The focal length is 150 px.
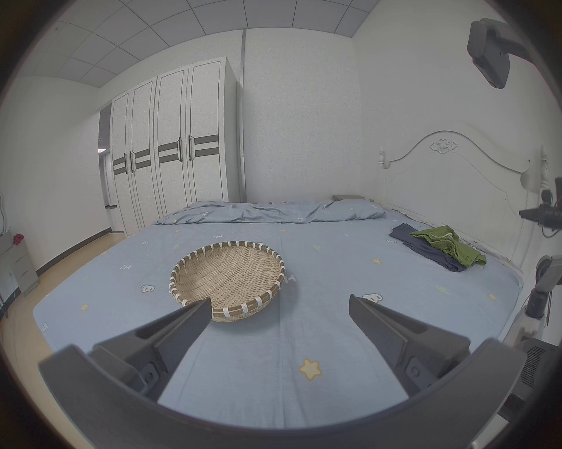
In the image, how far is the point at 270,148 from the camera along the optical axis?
172.2 centimetres

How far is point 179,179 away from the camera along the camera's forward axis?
127.9 centimetres

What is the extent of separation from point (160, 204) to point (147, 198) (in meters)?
0.177

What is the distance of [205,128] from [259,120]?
0.723 metres

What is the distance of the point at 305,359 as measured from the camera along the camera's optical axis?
0.199 meters

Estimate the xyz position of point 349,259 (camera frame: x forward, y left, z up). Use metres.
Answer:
(0.497, -0.238, -0.120)

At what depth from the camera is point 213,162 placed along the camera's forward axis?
1263 millimetres

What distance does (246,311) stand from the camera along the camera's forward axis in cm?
22.5

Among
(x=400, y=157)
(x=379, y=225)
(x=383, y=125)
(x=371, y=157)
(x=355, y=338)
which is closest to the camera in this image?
(x=355, y=338)

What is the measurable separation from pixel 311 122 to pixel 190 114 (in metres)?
1.346

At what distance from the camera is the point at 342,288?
36.4 centimetres

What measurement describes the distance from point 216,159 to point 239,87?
108.6cm

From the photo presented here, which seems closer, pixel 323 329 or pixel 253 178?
pixel 323 329

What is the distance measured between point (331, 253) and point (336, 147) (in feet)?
5.625

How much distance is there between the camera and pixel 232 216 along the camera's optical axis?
2.988 feet

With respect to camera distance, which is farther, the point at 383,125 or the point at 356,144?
the point at 356,144

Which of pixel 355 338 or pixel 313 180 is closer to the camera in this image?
pixel 355 338

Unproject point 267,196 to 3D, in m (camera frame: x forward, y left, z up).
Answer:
(1.903, 0.163, 0.363)

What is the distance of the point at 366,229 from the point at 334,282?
0.517m

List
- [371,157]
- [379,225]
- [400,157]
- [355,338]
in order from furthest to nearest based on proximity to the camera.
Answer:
1. [371,157]
2. [400,157]
3. [379,225]
4. [355,338]

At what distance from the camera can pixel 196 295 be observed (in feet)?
1.048

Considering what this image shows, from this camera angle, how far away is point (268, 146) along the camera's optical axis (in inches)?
67.37

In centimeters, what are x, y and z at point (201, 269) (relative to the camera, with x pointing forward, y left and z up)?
(40.0, 22.9, -12.8)
